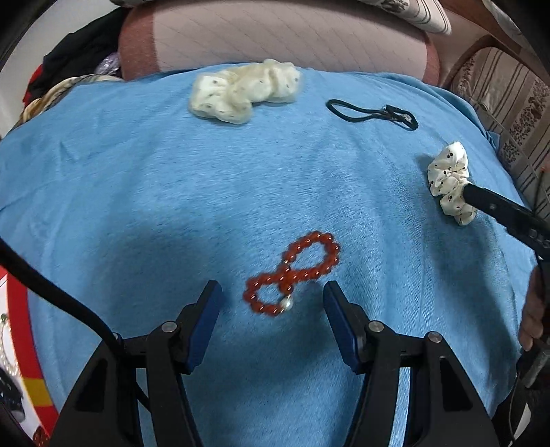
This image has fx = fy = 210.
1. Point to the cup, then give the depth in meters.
I'd need a view that shows the cup, and this one doesn't.
2. Is a blue terry cloth visible?
yep
3. Looking at this photo, what's the depth of pixel (x=382, y=203)?
Its depth is about 0.159 m.
4. I'd like the distance from the camera to pixel (x=244, y=297).
0.119 m.
